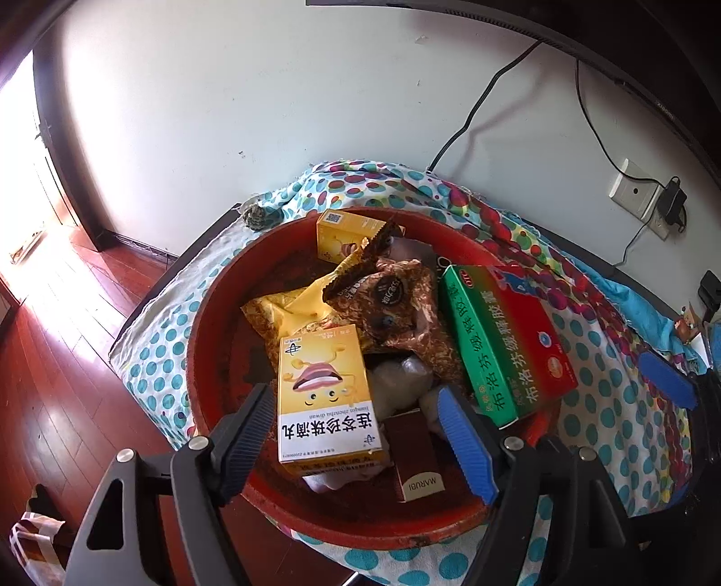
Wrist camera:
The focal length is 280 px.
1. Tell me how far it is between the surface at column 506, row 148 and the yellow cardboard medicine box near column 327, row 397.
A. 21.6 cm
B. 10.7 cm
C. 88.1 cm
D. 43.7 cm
D
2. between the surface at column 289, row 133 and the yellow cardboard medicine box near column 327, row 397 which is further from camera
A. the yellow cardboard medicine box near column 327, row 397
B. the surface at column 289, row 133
B
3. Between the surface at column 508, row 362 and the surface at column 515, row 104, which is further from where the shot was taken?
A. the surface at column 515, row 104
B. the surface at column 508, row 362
A
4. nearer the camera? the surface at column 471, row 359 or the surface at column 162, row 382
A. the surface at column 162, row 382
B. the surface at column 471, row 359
B
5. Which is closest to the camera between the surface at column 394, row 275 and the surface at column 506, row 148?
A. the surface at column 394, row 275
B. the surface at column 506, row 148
A
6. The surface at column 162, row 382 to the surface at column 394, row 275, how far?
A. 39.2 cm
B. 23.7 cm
A
